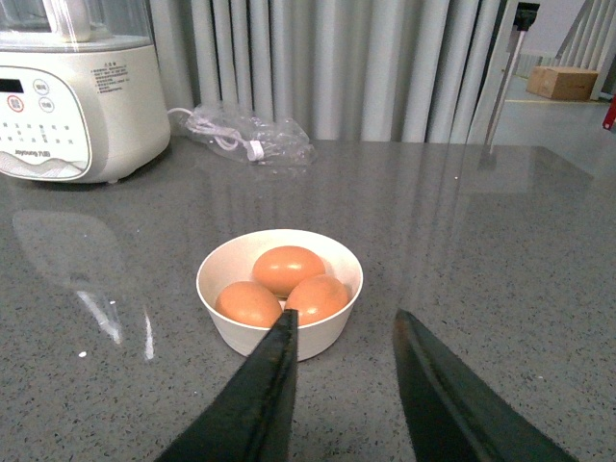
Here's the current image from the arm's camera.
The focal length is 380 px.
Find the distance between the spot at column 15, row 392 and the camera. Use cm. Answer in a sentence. The camera sees the spot at column 15, row 392 at a depth of 24 centimeters.
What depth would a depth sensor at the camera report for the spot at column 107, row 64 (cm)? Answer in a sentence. The spot at column 107, row 64 has a depth from the camera of 44 centimeters.
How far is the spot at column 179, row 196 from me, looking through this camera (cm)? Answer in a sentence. The spot at column 179, row 196 has a depth from the camera of 50 centimeters.
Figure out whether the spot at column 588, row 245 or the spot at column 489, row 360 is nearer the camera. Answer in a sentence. From the camera's viewpoint, the closer of the spot at column 489, row 360 and the spot at column 588, row 245 is the spot at column 489, row 360.
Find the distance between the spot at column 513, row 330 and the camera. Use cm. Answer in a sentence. The distance between the lens and the spot at column 513, row 330 is 29 centimeters.
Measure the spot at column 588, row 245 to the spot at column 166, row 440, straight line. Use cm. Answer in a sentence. The vector from the spot at column 588, row 245 to the spot at column 166, row 440 has a length of 43 centimeters.
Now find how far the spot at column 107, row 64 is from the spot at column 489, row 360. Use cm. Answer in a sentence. The 3D distance between the spot at column 489, row 360 and the spot at column 107, row 64 comes to 50 centimeters.
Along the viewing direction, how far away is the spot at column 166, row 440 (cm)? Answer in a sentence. The spot at column 166, row 440 has a depth from the camera of 22 centimeters.
